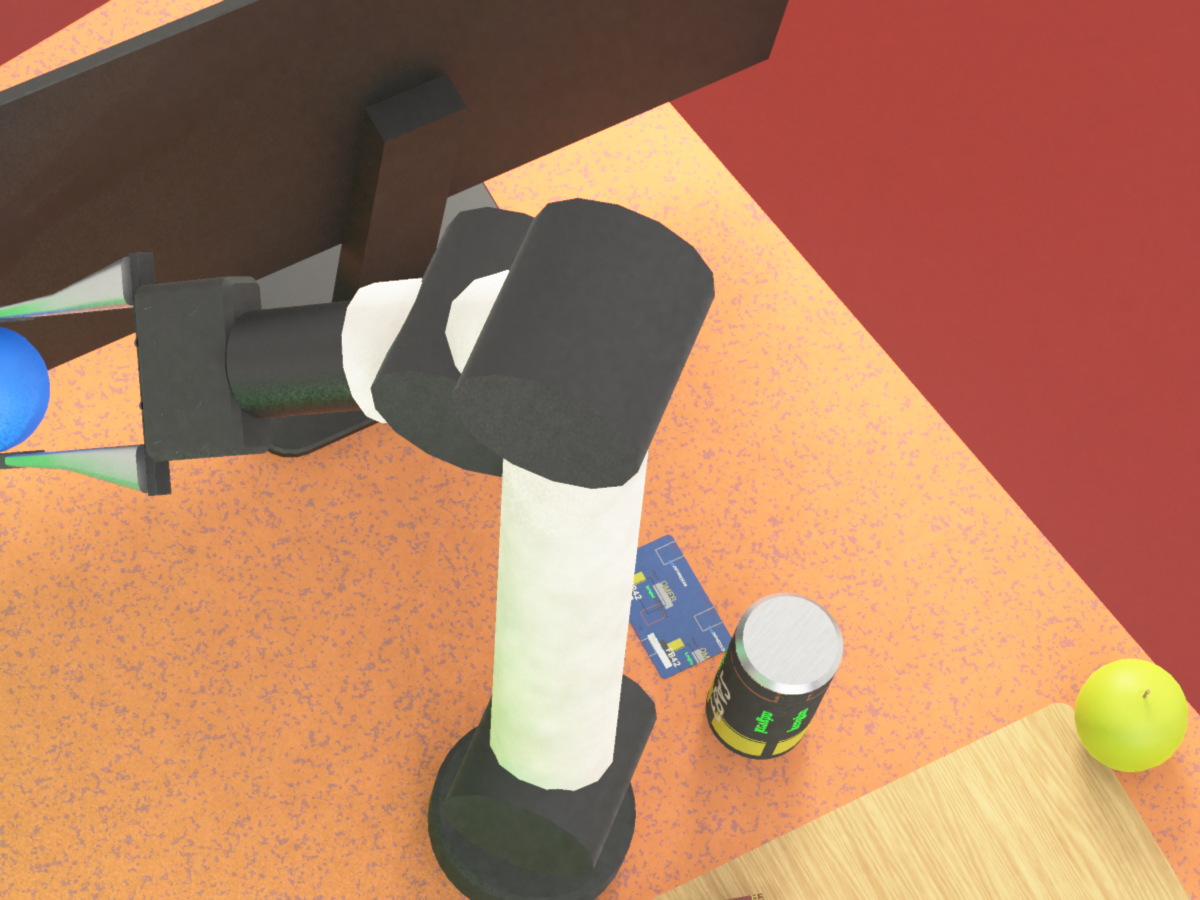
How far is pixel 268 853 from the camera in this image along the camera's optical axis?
8.259 ft

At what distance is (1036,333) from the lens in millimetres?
3647

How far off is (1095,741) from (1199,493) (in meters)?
1.056

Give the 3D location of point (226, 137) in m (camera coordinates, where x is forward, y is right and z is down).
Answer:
(2.363, -0.214, -0.179)

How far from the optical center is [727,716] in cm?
254.8

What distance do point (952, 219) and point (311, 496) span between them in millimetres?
1197

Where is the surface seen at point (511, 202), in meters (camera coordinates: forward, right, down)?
(2.728, -0.058, -0.163)

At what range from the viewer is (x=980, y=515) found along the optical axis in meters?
2.679

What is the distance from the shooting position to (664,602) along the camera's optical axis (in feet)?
8.601

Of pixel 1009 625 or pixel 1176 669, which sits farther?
pixel 1176 669

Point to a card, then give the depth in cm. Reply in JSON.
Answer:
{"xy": [673, 610], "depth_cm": 262.0}

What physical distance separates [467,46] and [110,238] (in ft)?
0.778

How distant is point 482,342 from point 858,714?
724 mm

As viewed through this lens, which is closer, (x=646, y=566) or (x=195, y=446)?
(x=195, y=446)

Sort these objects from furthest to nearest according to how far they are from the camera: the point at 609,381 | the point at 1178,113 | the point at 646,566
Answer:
the point at 1178,113 → the point at 646,566 → the point at 609,381

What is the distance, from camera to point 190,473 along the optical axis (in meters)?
2.615

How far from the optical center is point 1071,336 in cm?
365.0

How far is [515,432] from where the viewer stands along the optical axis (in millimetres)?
1972
